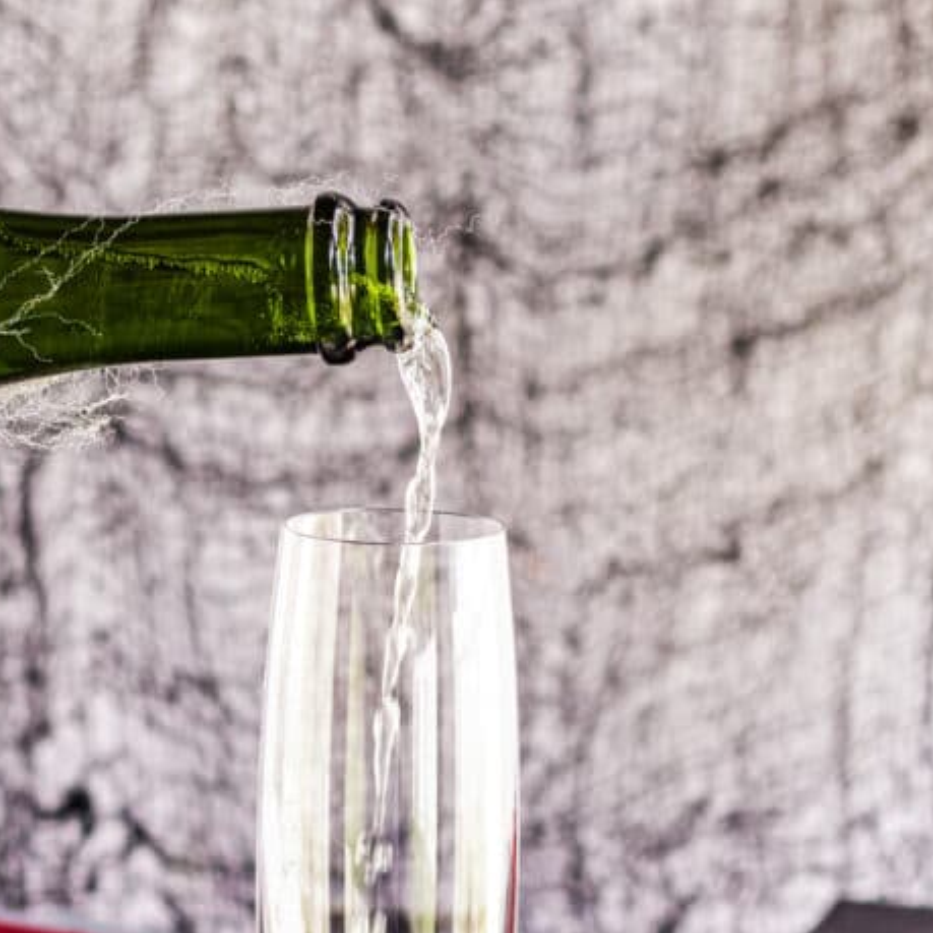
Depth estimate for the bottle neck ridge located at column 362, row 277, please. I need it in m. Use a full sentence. The range from the camera to the bottle neck ridge located at column 362, row 277 is 0.805 m.
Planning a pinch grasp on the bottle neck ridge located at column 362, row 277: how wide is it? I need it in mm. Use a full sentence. Edge to edge, the bottle neck ridge located at column 362, row 277 spans 27 mm.
